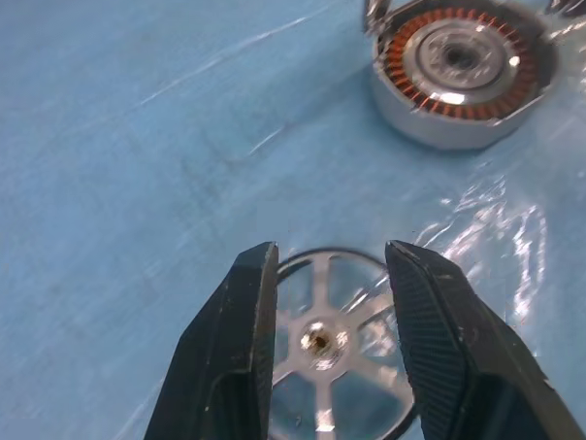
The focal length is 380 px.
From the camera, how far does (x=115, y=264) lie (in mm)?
203

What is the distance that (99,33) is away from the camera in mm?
274

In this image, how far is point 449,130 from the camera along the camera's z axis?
19.8 centimetres

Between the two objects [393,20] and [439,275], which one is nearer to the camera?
[439,275]

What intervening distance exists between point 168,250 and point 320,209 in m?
0.085

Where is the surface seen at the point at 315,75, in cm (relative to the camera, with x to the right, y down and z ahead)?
(1.5, -9.3, 24.6)

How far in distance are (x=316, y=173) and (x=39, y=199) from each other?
16.4 cm

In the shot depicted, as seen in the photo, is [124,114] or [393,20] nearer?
[393,20]

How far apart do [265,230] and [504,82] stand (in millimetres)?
151

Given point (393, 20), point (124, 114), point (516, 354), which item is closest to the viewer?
point (516, 354)

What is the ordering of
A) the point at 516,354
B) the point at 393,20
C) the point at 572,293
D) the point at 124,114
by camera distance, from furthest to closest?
the point at 124,114
the point at 393,20
the point at 572,293
the point at 516,354

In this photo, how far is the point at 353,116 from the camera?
0.762 ft

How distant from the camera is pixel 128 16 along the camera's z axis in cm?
27.9

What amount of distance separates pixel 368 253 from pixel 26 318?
0.180 metres

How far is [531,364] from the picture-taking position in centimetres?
6.3

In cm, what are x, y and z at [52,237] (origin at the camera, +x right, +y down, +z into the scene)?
(-13.4, 1.0, 21.1)

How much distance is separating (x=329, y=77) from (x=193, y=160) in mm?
102

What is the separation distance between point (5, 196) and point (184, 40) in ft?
0.504

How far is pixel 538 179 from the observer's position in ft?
0.694

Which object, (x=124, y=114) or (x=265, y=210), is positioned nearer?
(x=265, y=210)

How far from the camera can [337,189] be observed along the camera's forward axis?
0.698 feet

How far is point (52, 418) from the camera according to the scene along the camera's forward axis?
0.573ft

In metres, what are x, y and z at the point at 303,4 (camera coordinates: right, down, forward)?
(0.008, -0.156, 0.273)
